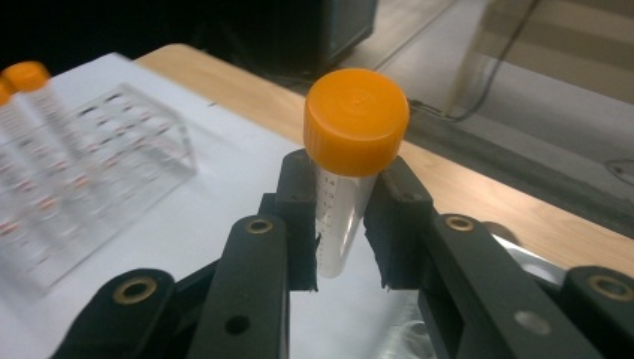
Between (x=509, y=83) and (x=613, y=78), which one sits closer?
(x=613, y=78)

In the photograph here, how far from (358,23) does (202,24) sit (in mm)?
796

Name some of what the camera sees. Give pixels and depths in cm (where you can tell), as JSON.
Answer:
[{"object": "orange cap", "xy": [356, 118], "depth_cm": 5.6}, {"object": "clear rack", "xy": [81, 175]}]

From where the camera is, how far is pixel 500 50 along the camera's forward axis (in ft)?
3.981

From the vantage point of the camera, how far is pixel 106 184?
0.812ft

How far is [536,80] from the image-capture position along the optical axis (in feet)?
5.965

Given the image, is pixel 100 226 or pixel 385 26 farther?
pixel 385 26

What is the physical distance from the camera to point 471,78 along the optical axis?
149.2 centimetres

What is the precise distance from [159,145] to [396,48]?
1.970 meters

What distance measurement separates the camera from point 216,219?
294mm

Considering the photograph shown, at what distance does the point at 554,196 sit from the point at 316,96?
4.918 feet

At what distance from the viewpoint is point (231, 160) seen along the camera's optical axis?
0.342 meters

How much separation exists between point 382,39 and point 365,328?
2.112 metres

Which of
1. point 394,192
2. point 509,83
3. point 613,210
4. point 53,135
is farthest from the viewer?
point 509,83

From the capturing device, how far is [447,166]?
38.2cm

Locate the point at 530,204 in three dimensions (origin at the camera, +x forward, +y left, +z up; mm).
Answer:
(351, -232, -27)

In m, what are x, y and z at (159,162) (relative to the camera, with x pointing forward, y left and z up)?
(0.297, 0.144, 0.016)

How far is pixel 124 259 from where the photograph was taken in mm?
263
